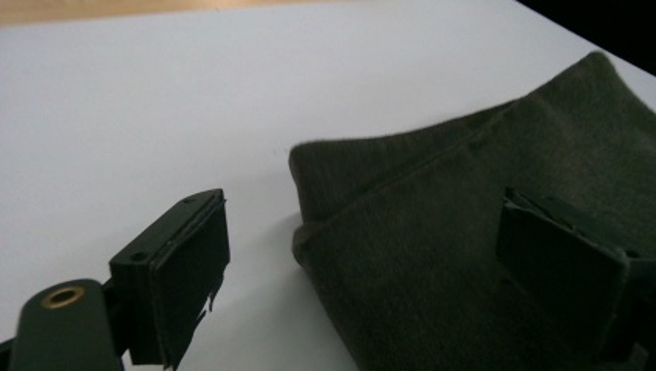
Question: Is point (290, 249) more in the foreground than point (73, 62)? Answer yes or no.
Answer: yes

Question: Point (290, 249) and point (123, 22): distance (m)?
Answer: ~0.228 m

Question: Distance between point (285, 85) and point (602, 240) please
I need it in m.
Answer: ~0.203 m

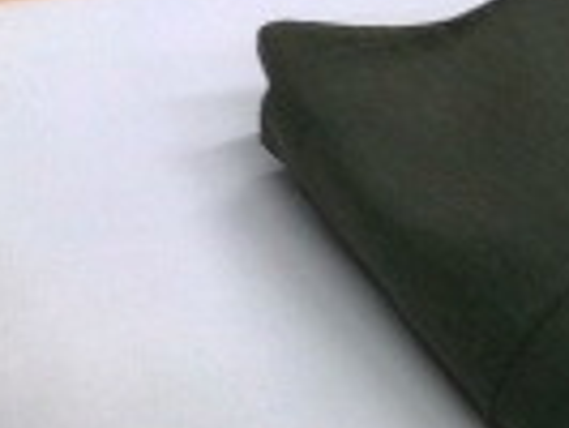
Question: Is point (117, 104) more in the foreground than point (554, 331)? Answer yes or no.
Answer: no

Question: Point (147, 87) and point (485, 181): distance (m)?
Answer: ~0.163 m

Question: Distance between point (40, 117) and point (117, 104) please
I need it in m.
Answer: ~0.032 m

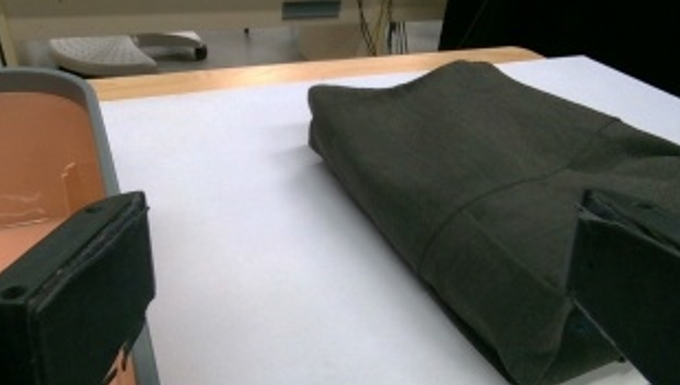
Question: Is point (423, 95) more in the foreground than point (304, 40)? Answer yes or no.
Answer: yes

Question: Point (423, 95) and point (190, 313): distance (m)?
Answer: ~0.205 m

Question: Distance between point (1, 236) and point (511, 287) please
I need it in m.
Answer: ~0.260 m

